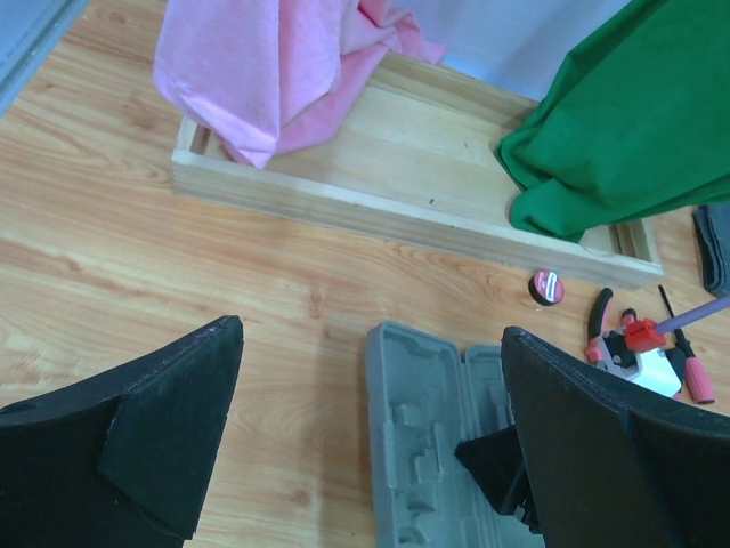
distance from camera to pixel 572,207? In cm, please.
54.2 centimeters
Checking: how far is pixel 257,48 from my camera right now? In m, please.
0.210 meters
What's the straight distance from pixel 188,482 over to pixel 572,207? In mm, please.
538 millimeters
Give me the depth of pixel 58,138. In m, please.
0.414 meters
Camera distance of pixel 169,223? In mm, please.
417 millimeters
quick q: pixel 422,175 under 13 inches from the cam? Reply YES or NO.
NO
